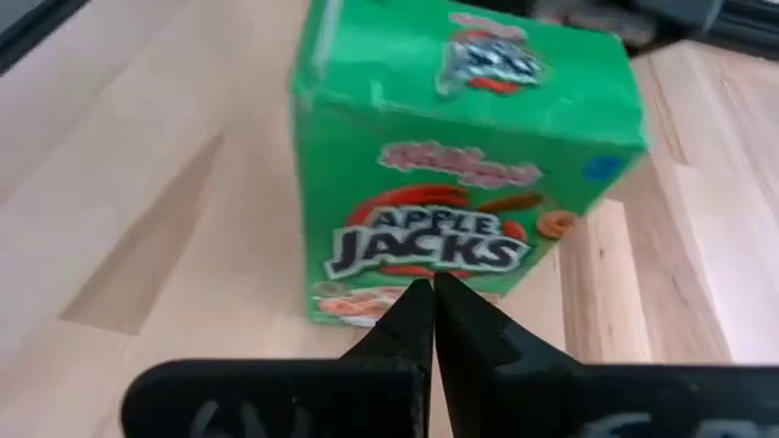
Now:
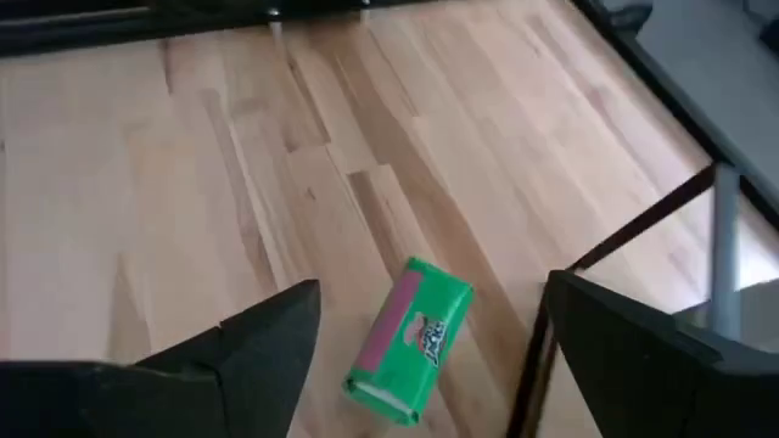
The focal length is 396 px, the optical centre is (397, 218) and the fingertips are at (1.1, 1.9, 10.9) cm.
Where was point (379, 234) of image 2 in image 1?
[575, 294]
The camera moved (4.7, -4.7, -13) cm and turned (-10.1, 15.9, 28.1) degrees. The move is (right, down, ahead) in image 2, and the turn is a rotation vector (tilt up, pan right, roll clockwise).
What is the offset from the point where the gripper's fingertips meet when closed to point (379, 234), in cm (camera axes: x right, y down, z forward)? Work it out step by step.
Same point in image 1: (575, 294)
Lens distortion: small
Without the rotation = (575, 294) rotated by (10.1, -15.9, -28.1) degrees = (455, 163)
Disparity in x = 455 - 379 = 76 px
Pixels from centre = 455 - 397 = 58 px
Depth = (focal length · move right - pixels from centre · move ahead) / disparity = (396 · 4.7 - 58 · (-13)) / 76 = (1861.2 - (-754)) / 76 = 2615.2 / 76 = 34.4 cm
Right of the camera = (x - centre x) · depth / focal length = (379 - 397) · 34.4 / 396 = -1.6 cm
Down from the camera = (y - centre y) · depth / focal length = (234 - 218) · 34.4 / 396 = 1.4 cm
Offset = (right, down, depth) - fingertips = (-1.6, 1.4, 34.4) - (1.1, 1.9, 10.9) = (-2.7, -0.5, 23.5) cm
Would the fingertips close on that exact spot? no
